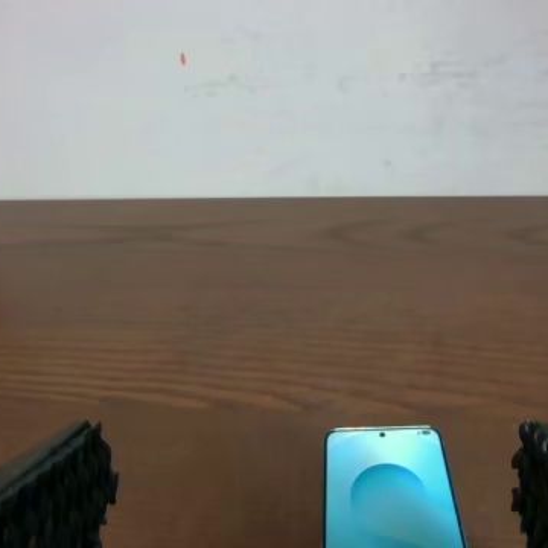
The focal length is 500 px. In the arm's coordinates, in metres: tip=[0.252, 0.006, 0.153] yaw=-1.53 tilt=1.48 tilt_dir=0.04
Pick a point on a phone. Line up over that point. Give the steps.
Phone: pixel (390, 503)
Spot straight below the gripper: below the picture
Error right in the picture ≈ 0.032 m
Error up in the picture ≈ 0.093 m
Picture right, in the arm's axes = (cos(yaw), sin(yaw)) = (cos(-1.53), sin(-1.53)) = (0.041, -0.999)
Picture up, in the arm's axes = (-sin(yaw), cos(yaw)) = (0.999, 0.041)
Move = error right × picture right + error up × picture up = 0.032 × (0.041, -0.999) + 0.093 × (0.999, 0.041) = (0.094, -0.028) m
Target = tip + move = (0.252, 0.006) + (0.094, -0.028) = (0.346, -0.022) m
Distance to move = √(0.094² + (-0.028)²) = 0.098 m
Lined up already (within 0.02 m)? 0.098 ≥ 0.02, so no
